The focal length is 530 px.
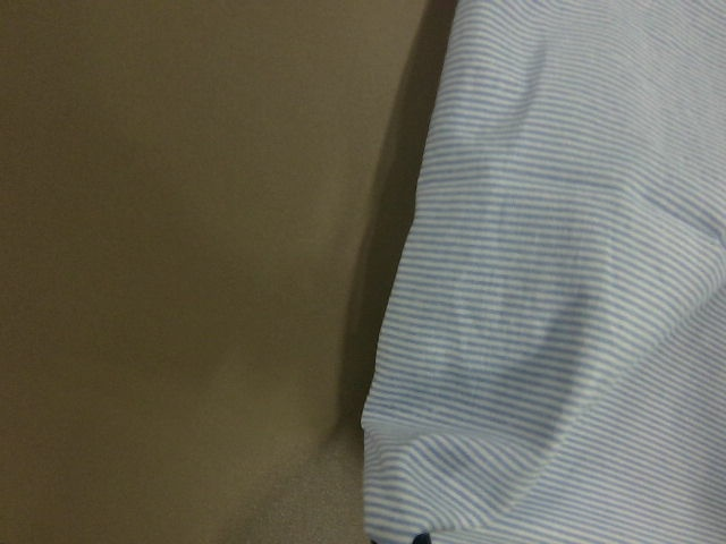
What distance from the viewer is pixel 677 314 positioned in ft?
0.527

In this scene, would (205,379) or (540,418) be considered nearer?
(540,418)

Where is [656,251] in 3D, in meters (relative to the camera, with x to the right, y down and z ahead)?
(0.088, -0.007, 0.158)

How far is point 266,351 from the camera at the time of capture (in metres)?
0.173

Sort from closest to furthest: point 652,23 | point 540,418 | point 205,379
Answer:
point 540,418 < point 205,379 < point 652,23

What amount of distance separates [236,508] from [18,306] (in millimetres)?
91

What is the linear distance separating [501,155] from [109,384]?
0.453ft

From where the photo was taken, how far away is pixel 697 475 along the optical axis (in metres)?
0.195

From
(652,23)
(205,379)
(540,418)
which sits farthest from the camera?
(652,23)

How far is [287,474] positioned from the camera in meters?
0.177

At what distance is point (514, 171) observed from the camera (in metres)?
0.159

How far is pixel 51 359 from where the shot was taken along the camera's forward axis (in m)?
0.156

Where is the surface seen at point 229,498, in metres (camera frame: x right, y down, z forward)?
(-0.044, 0.073, 0.172)

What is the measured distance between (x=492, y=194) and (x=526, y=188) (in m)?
0.011

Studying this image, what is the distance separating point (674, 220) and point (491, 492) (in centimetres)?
10.1

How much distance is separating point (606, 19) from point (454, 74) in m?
0.073

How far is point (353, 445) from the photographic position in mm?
183

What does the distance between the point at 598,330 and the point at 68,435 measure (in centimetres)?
15.7

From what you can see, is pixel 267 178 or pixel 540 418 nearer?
pixel 540 418

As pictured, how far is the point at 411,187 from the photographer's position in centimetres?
18.5

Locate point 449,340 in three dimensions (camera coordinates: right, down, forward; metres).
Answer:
(0.025, 0.019, 0.152)

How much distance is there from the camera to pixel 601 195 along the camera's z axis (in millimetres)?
158

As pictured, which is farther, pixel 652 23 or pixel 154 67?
pixel 652 23
